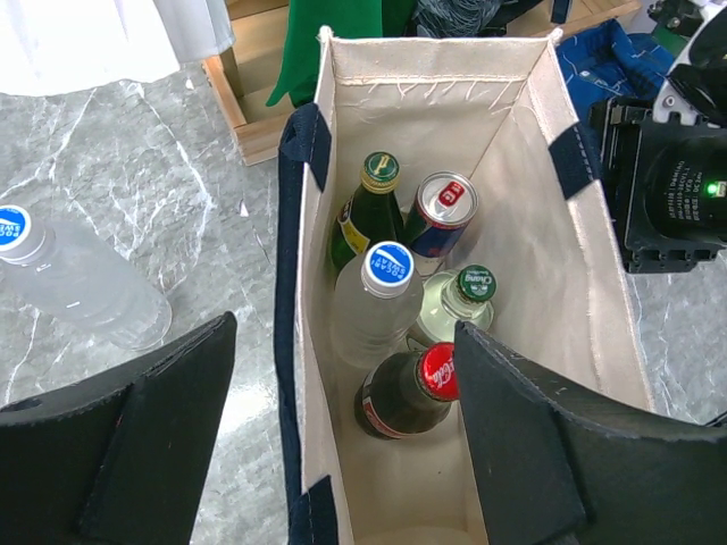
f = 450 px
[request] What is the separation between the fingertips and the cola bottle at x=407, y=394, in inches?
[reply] 4.3 inches
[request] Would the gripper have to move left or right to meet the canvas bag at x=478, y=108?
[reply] Right
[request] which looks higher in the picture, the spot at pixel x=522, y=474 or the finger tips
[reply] The finger tips
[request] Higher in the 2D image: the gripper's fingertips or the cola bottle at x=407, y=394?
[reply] The gripper's fingertips
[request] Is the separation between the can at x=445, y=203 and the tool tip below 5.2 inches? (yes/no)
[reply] No
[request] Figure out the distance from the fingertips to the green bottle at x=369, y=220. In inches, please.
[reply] 8.5 inches
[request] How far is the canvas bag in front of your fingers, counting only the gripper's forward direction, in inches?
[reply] 8.1 inches
